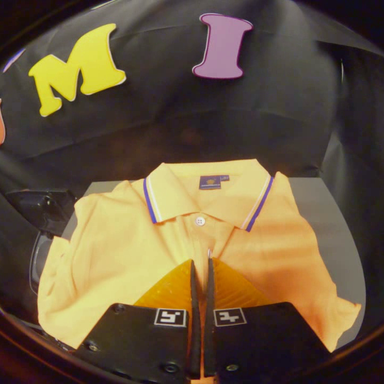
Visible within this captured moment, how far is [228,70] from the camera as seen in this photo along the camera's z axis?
14.54 inches

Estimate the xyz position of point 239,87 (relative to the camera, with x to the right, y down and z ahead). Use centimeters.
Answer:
(13.5, -36.5, 41.3)

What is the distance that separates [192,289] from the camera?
0.093 meters

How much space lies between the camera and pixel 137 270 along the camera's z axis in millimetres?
133

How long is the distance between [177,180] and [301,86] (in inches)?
18.53

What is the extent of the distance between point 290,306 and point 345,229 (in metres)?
0.147

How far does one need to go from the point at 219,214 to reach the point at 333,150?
481 millimetres

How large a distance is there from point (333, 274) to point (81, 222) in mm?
282

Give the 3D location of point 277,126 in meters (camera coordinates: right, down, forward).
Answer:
(0.259, -0.235, 0.449)

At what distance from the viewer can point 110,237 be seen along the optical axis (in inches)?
6.34

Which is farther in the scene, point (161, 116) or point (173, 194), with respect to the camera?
point (161, 116)

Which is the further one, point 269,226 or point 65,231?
point 65,231

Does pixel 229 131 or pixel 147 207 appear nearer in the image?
pixel 147 207

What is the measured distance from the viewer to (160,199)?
181 mm

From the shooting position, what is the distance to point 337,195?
38.9cm

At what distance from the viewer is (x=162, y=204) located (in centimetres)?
17.6

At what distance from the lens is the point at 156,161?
24.39 inches
